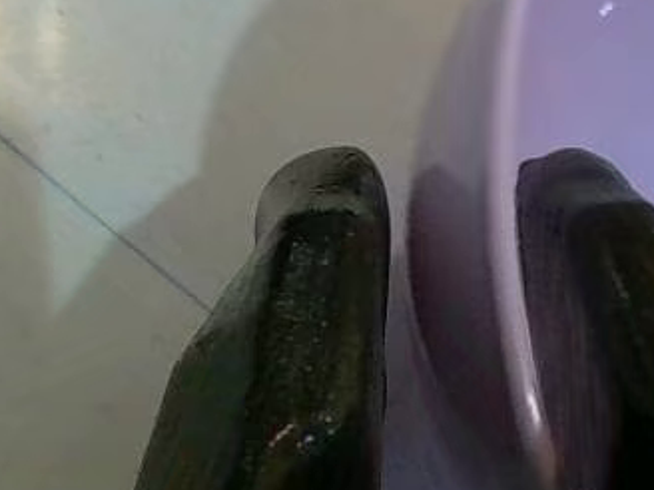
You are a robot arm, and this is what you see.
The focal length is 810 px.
<question>depth check: the spot at (357,12) vs the spot at (258,261), which is farther
Reply in plain English.</question>
<answer>Of the pair the spot at (357,12) and the spot at (258,261), the one farther out is the spot at (357,12).</answer>
<question>What is the distance between the camera and the spot at (154,4)? No need to be exact. Reply in plain English.</question>
<answer>As far as I can tell, the spot at (154,4) is 130 millimetres from the camera.</answer>
<question>160 millimetres: is the spot at (10,399) farther than that from the camera? Reply YES or NO.</question>
<answer>NO.</answer>
<question>How far back from the lens is the spot at (495,140)? No need to be exact. Reply in plain English.</question>
<answer>The range from the camera to the spot at (495,140) is 75 millimetres.</answer>
<question>The spot at (22,48) is how far from the camera? No need to be exact. Reply in plain English.</question>
<answer>The distance between the camera and the spot at (22,48) comes out to 117 millimetres.</answer>
